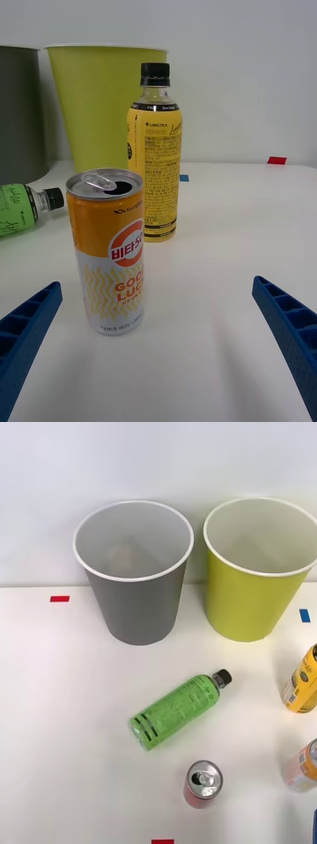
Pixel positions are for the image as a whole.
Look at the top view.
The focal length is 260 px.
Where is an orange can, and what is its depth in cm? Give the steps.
Location: (109, 251)
Edge pixels: (76, 252), (142, 252)
Apparent size = 142 - 76 = 66 px
Real size: about 4.7 cm
Depth = focal length * real size / apparent size = 260 * 4.7 / 66 = 18.5 cm
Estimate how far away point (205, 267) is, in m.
0.302
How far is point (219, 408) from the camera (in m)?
0.176
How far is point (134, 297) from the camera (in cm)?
20.8
